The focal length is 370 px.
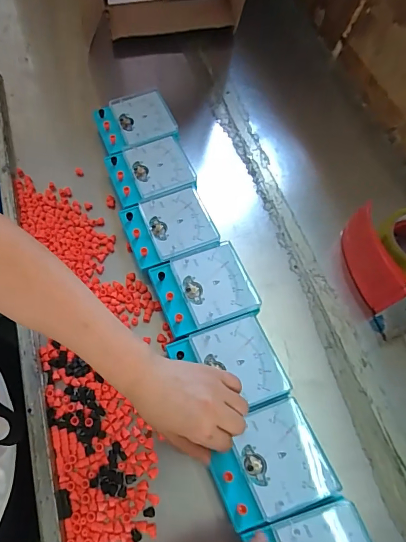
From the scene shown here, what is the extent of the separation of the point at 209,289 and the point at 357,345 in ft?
0.651

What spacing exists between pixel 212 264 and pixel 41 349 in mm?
248

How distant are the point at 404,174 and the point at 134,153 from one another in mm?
412

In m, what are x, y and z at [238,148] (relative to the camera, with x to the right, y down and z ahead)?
(0.043, -0.195, 0.636)

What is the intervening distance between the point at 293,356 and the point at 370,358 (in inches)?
3.75

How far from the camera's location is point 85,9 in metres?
0.828

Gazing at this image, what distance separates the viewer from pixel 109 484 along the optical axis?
392 millimetres

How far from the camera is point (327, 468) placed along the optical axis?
40.8cm

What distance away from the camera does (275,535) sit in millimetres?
372

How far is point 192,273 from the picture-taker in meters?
0.487

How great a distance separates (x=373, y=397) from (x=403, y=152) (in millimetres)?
373

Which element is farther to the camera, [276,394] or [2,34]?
[2,34]

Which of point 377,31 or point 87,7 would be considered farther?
point 87,7

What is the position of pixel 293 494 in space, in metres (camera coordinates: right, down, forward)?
(0.083, 0.227, 0.392)

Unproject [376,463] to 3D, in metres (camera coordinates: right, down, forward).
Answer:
(0.181, 0.217, 0.456)

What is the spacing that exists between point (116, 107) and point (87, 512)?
0.582 metres

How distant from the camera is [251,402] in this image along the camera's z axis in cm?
42.9

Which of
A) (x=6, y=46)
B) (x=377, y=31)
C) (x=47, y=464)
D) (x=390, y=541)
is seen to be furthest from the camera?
(x=6, y=46)

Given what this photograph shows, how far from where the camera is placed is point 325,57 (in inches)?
31.27

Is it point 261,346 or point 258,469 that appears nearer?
point 258,469

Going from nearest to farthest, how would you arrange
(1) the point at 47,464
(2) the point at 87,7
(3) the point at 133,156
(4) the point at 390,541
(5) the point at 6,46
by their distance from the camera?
1. (1) the point at 47,464
2. (4) the point at 390,541
3. (3) the point at 133,156
4. (5) the point at 6,46
5. (2) the point at 87,7

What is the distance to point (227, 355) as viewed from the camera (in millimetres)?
446

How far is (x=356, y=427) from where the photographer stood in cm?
46.9
